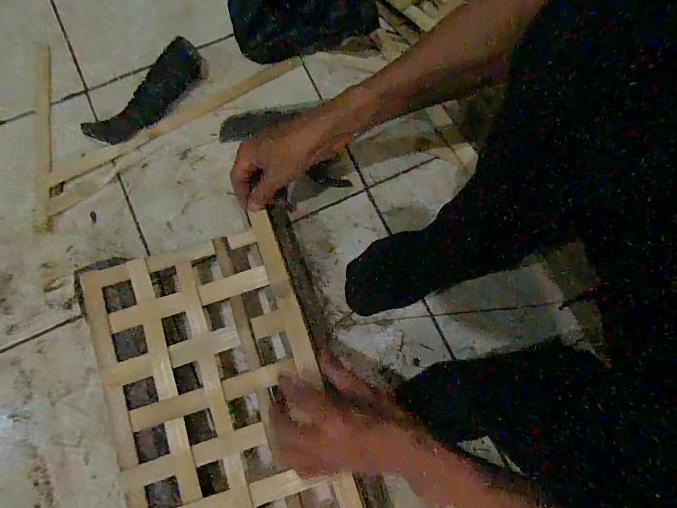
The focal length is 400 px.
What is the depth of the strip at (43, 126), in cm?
55.8
